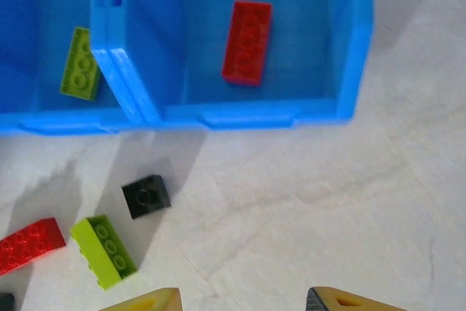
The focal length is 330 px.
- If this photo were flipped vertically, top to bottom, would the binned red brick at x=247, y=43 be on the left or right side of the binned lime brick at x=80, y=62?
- right
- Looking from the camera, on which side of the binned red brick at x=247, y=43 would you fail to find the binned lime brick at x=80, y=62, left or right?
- right
